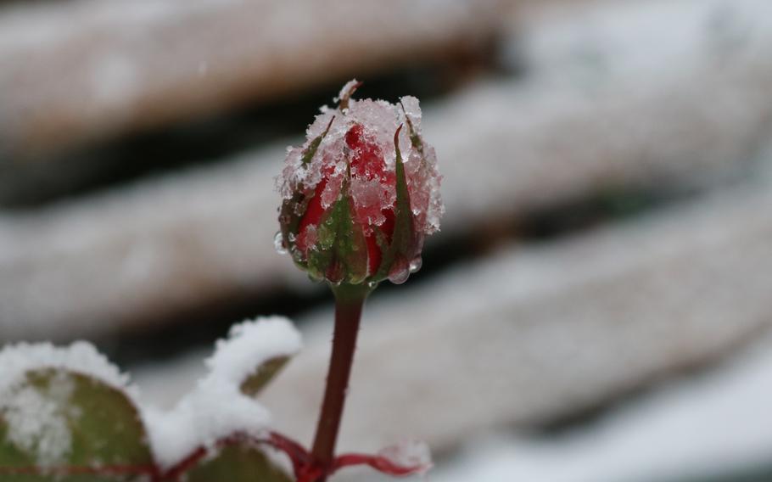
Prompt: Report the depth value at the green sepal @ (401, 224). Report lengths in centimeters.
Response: 15.7 cm

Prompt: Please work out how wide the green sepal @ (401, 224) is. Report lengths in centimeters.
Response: 0.5 cm

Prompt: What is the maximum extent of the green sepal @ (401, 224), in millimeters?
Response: 18 mm

